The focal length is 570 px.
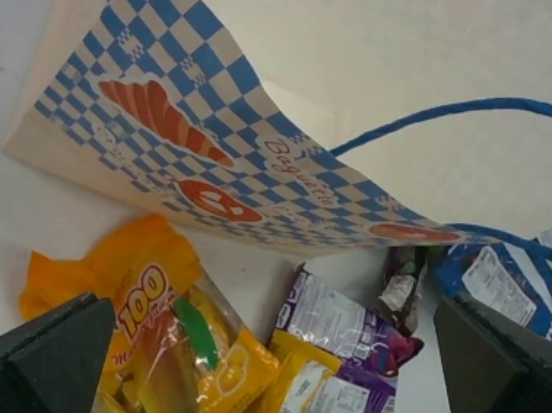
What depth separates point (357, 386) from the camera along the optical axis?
1.646 ft

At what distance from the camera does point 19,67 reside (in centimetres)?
43.0

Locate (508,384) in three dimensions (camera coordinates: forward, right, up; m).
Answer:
(0.086, 0.036, -0.028)

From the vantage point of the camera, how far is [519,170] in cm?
37.6

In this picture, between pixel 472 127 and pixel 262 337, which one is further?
pixel 262 337

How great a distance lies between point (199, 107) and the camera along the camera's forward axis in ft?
0.773

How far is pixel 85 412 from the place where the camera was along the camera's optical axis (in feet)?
0.449

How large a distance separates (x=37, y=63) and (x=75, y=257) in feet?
0.465

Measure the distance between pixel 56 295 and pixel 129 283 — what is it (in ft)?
0.156

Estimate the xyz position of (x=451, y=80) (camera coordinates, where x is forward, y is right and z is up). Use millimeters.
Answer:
(428, 133, 95)

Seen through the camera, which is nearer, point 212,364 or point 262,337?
point 212,364

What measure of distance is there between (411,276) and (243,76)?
0.385m

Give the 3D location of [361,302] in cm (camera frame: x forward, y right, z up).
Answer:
(56.0, 8.5, -9.6)

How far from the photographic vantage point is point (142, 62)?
0.236 meters

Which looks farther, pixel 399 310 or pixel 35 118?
pixel 399 310

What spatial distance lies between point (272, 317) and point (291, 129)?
31.7 centimetres

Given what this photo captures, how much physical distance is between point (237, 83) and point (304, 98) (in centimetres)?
35.9

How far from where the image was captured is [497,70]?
394mm

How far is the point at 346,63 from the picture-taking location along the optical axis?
501mm

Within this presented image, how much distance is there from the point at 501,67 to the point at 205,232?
260 millimetres

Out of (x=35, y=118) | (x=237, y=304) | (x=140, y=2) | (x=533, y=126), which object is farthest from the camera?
(x=237, y=304)

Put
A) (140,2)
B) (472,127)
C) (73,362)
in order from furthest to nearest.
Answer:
1. (472,127)
2. (140,2)
3. (73,362)

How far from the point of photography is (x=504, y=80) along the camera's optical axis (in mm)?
390
